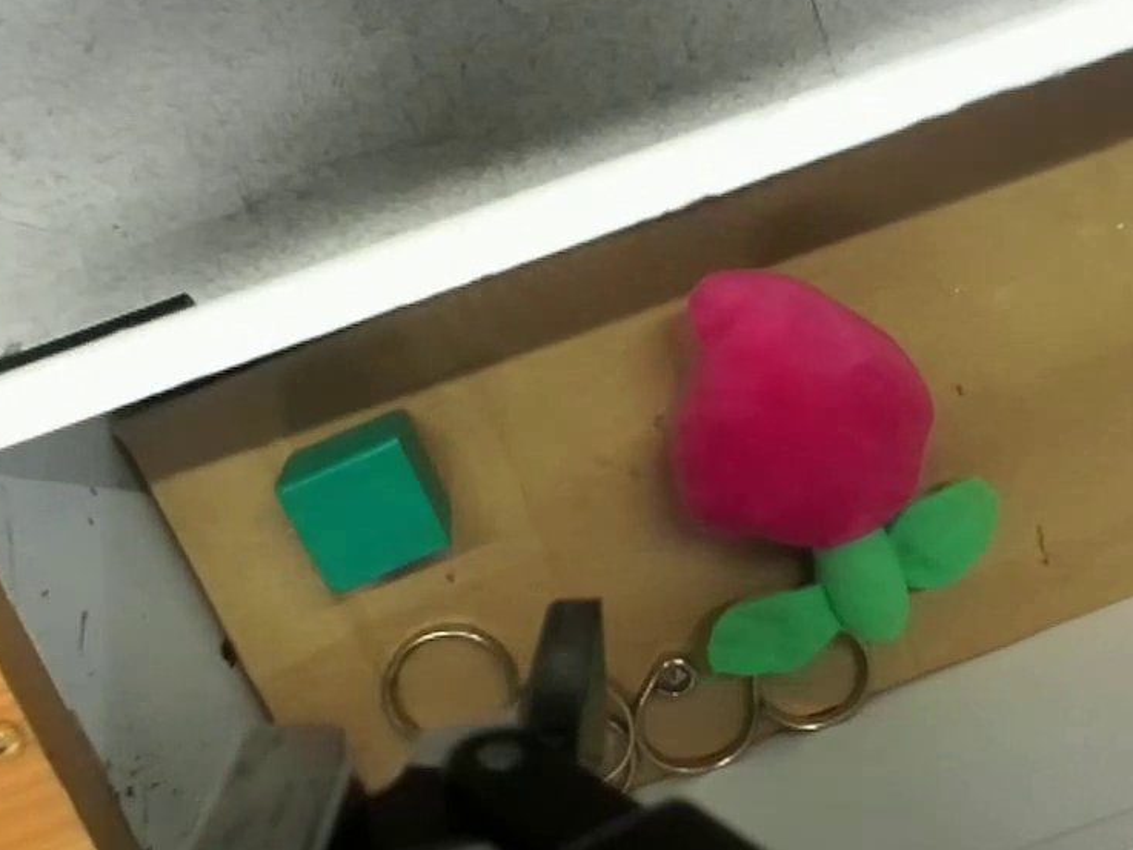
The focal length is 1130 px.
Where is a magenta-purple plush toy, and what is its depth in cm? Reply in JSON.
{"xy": [807, 405], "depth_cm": 27.1}
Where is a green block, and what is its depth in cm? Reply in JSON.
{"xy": [363, 497], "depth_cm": 26.9}
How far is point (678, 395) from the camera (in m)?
0.291
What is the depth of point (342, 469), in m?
0.267
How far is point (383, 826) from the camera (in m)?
0.112
